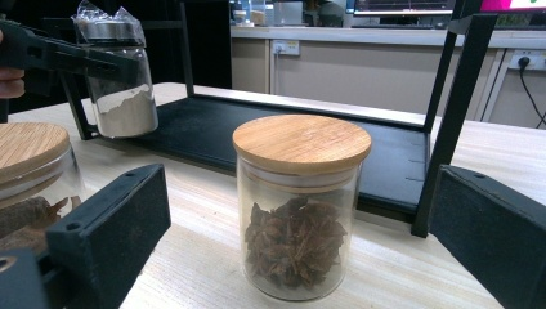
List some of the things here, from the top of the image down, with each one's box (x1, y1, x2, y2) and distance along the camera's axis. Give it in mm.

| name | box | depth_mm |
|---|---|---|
| black metal rack | [63, 0, 497, 237] | 257 |
| white power socket | [273, 40, 300, 55] | 1699 |
| glass jar with wooden lid | [233, 115, 371, 301] | 114 |
| glass jar with wooden lid | [0, 122, 85, 254] | 112 |

